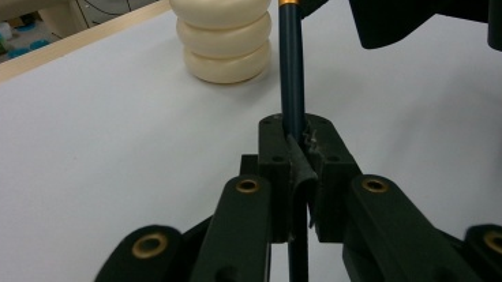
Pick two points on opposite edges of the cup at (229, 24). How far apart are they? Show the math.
Actual size ≈ 9.6 cm
Edges: (176, 24), (270, 24)
Apparent size = 270 − 176 = 94 px
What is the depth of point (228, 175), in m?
0.241
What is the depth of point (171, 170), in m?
0.244
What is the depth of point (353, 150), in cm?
26.0
